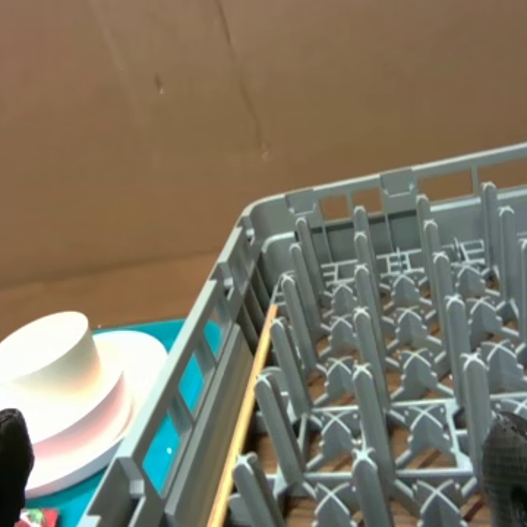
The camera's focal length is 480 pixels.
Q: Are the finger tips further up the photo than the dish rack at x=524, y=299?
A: nope
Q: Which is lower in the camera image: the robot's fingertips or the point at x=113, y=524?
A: the point at x=113, y=524
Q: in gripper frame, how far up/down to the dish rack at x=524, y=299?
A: down 8.5 cm
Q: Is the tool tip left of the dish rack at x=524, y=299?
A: yep
